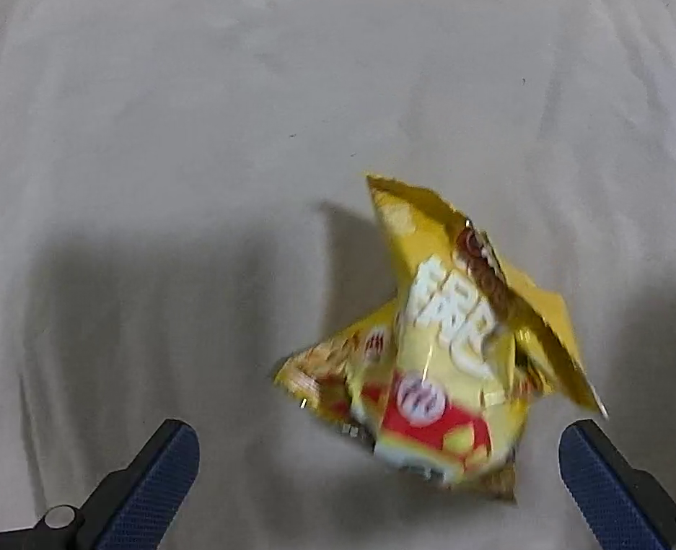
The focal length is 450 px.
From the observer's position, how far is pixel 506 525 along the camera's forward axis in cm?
11.8

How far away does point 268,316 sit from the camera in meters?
0.13

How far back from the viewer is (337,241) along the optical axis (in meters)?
0.13

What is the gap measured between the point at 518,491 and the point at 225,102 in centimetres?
15.3

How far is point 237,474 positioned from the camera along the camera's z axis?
0.418 feet

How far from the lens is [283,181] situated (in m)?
0.13

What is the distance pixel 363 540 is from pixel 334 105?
0.14m

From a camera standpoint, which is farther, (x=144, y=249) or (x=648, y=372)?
(x=144, y=249)

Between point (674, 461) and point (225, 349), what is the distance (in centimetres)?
15.1

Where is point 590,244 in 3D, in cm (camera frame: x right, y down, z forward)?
(7.3, -0.9, 11.4)

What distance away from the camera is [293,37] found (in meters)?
0.13

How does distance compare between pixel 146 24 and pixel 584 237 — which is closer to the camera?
pixel 584 237

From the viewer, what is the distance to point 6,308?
5.47 inches

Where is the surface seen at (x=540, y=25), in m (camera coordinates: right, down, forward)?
(0.066, -0.085, 0.122)

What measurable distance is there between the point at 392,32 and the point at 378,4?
0.042 ft

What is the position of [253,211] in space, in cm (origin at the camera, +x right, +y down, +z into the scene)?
(-2.5, -1.9, 12.9)

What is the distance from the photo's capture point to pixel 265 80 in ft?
0.43

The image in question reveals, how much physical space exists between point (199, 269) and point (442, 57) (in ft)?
0.33

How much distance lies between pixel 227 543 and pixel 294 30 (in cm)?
17.2

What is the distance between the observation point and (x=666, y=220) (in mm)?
111

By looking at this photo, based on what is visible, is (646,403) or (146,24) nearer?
(646,403)
